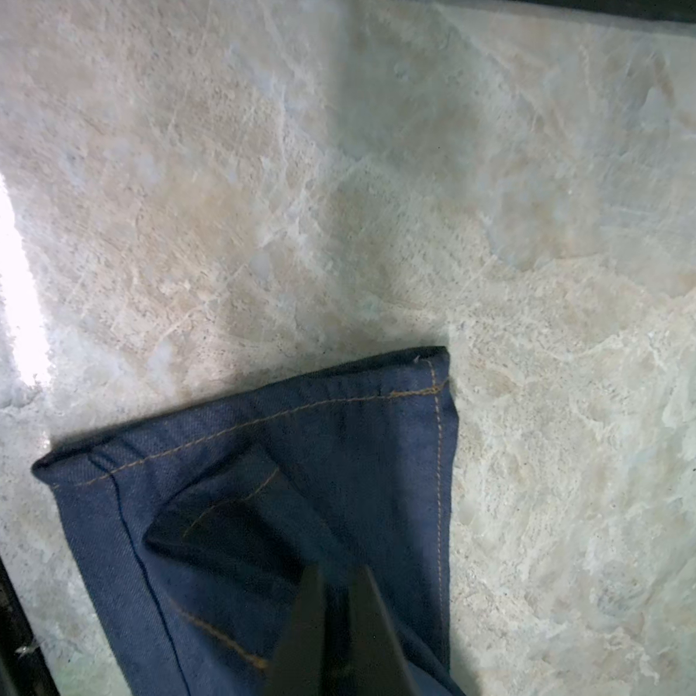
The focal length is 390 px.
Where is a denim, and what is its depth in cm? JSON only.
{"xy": [274, 480], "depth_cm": 16.1}
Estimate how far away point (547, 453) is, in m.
0.227
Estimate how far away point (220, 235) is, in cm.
13.1
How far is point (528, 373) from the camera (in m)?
0.200
